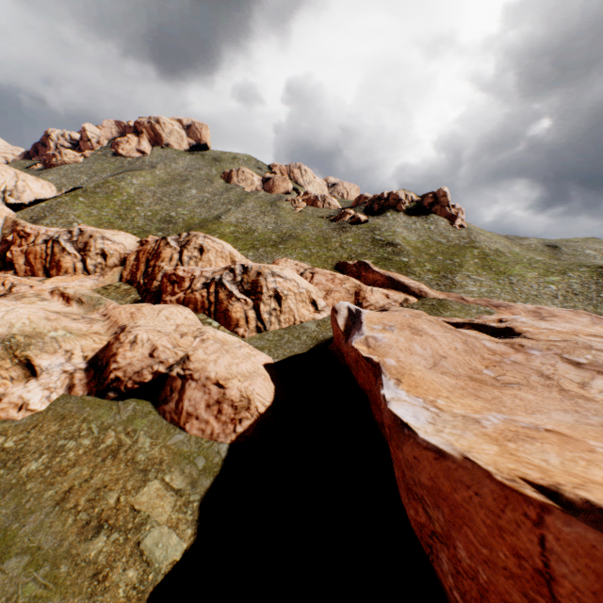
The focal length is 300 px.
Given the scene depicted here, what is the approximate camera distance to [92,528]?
14.1m

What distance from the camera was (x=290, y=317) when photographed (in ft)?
110

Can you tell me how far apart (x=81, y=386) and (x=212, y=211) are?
63.9m

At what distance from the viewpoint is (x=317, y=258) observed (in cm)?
5444

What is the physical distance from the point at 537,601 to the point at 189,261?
42.6 m

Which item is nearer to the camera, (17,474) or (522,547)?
(522,547)

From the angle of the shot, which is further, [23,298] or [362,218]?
[362,218]

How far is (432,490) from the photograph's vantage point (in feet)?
28.5

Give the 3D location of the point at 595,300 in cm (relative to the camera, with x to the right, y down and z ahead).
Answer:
(3659, -18, 3747)

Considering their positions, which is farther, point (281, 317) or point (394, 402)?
point (281, 317)

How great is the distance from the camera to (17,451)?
58.1 ft

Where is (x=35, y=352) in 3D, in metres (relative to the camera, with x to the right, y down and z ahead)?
(-19.93, 3.85, 22.58)

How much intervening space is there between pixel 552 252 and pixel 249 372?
75.7 meters

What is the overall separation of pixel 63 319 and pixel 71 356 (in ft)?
18.3

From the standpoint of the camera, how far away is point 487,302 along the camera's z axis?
35.8 m

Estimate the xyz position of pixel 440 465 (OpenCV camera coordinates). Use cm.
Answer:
(391, 463, 849)

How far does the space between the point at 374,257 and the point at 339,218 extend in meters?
27.1

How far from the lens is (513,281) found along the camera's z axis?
1715 inches

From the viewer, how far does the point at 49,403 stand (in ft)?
69.0

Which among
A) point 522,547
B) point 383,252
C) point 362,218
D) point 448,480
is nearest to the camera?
point 522,547

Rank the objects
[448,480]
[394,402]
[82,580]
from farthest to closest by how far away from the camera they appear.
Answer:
[82,580], [394,402], [448,480]

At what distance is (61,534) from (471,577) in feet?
55.6

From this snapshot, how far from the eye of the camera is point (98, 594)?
38.9 ft
